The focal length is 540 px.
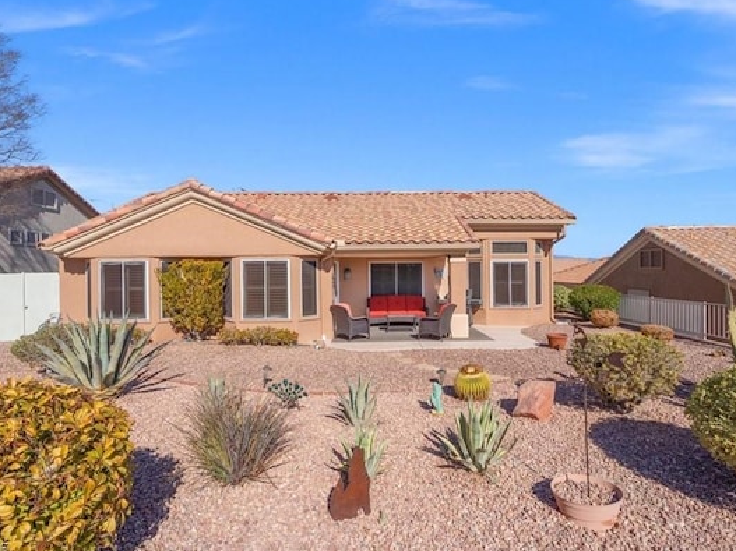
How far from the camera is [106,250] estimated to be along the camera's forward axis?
15.3 metres

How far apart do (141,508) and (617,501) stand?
4.39 m

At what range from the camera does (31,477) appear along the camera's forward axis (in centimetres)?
330

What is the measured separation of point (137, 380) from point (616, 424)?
756 cm

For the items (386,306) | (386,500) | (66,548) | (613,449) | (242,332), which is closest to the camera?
(66,548)

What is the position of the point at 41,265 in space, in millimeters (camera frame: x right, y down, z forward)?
(-14690, -446, 24470)

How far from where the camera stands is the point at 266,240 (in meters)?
15.3

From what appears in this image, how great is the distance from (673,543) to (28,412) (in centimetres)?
516

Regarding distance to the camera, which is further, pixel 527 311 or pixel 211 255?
pixel 527 311

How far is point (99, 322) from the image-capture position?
8.21m

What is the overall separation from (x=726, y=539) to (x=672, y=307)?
16249mm

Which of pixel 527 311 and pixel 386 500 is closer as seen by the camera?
pixel 386 500

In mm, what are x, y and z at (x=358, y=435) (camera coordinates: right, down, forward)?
(-101, 1682, 5670)

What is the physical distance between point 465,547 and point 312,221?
15.4 metres

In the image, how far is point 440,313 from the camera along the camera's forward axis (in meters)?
15.7

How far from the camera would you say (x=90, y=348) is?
25.7 ft

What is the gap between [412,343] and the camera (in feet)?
49.6

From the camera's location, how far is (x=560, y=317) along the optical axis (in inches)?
931

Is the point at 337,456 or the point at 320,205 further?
the point at 320,205

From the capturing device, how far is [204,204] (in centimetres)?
1535

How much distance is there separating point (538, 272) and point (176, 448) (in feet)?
55.0

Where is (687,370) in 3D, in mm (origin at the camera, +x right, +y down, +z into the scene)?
(6837, 2028, 11420)

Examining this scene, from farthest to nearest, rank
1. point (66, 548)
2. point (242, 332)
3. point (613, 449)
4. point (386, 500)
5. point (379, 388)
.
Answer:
point (242, 332) → point (379, 388) → point (613, 449) → point (386, 500) → point (66, 548)
